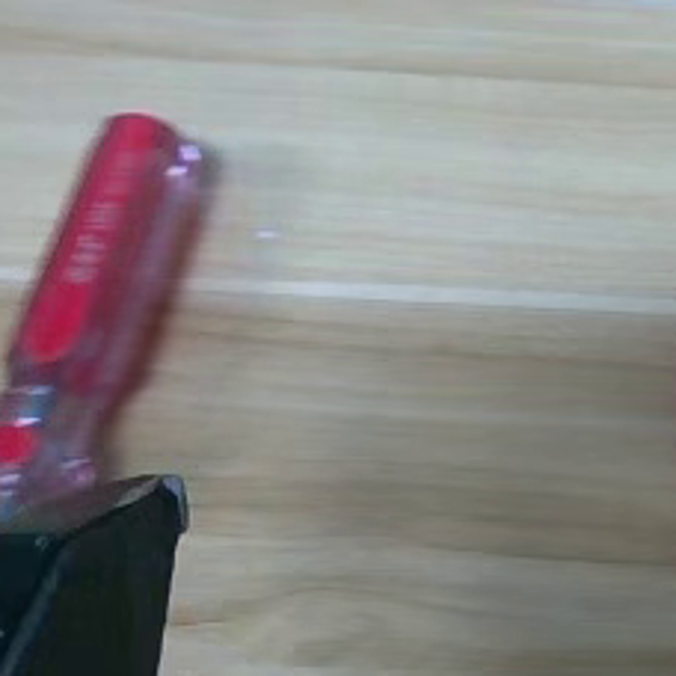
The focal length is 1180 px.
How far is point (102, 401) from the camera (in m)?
0.225
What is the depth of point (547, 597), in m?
0.210
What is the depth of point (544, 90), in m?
0.276
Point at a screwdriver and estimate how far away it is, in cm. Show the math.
Location: (131, 223)
Edge pixels: (28, 301), (146, 350)
Span in the image = sqrt((146 - 28)**2 + (350 - 301)**2) = 128 px
True span ~ 2.4 cm
Depth = focal length * true span / span in the image = 1180 * 2.4 / 128 = 22.1 cm
